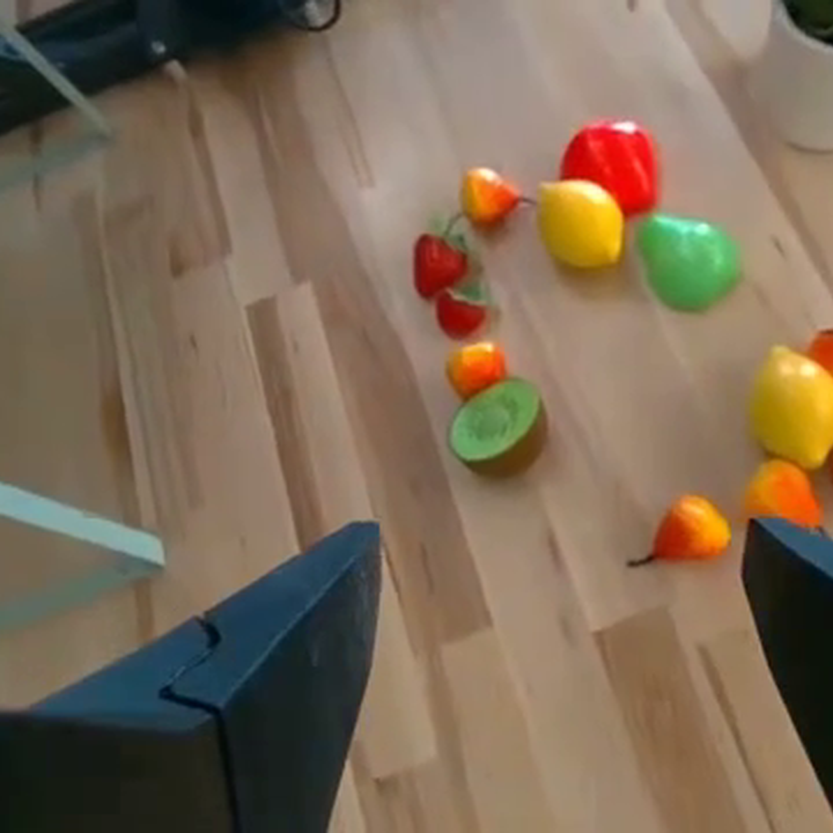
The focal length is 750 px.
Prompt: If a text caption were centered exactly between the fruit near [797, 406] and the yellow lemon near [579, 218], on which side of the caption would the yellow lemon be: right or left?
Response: left

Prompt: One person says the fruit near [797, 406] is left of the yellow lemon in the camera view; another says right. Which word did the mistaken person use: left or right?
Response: left

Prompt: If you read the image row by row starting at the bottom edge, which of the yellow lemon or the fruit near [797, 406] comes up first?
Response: the fruit

